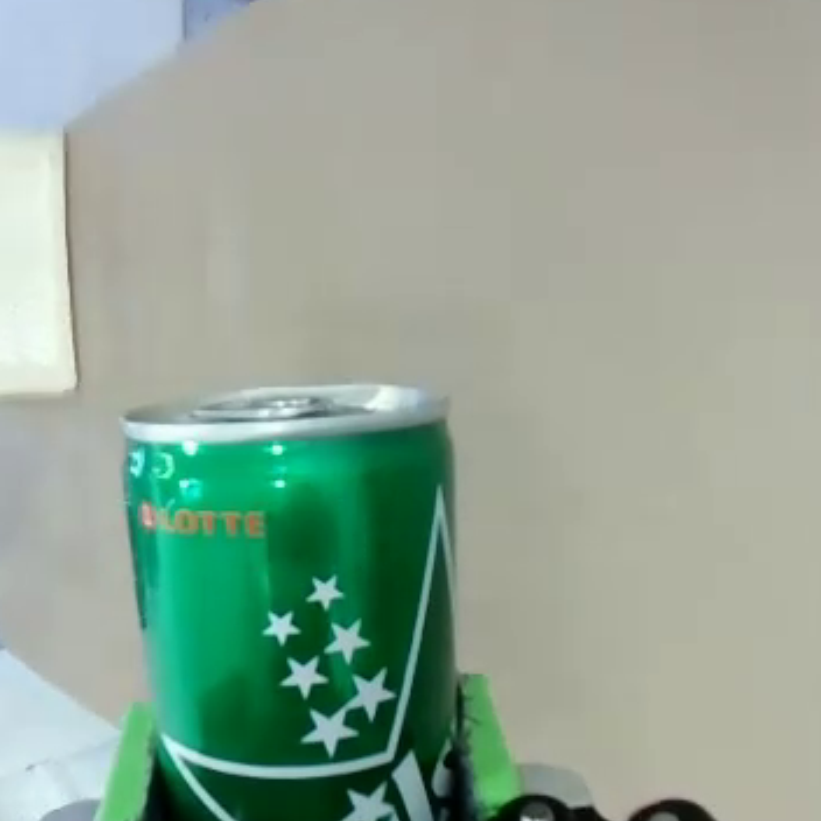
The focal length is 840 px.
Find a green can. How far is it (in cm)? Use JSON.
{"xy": [290, 509], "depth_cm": 10.5}
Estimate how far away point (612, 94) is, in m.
0.316
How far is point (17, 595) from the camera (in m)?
0.982
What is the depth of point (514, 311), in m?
0.378
